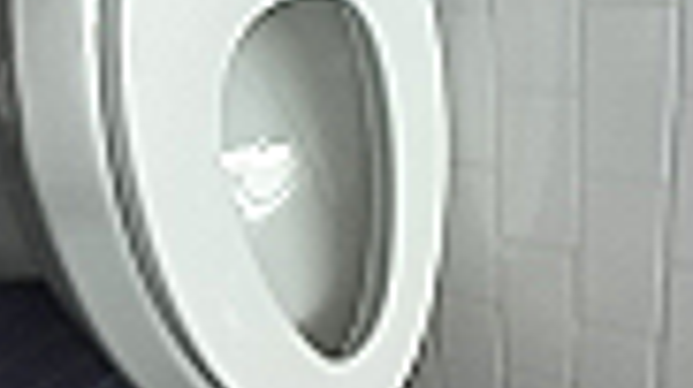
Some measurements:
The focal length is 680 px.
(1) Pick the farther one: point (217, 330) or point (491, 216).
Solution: point (491, 216)
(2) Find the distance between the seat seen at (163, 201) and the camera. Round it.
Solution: 39 centimetres
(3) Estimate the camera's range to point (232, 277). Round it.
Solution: 45 centimetres
